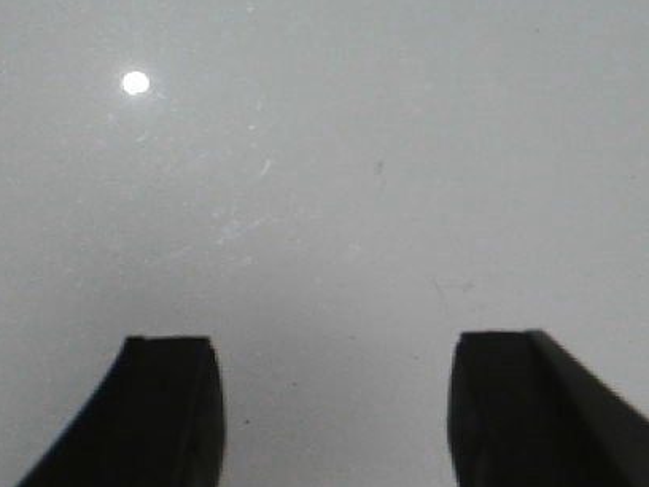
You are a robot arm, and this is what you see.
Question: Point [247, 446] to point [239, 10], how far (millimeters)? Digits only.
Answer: 192

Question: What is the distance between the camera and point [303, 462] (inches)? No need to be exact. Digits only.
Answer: 11

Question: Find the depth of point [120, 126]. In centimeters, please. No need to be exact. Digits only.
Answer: 33

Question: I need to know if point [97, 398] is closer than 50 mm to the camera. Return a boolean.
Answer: false

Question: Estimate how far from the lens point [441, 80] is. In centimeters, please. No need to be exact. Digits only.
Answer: 35

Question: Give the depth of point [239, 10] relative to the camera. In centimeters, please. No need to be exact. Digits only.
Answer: 35

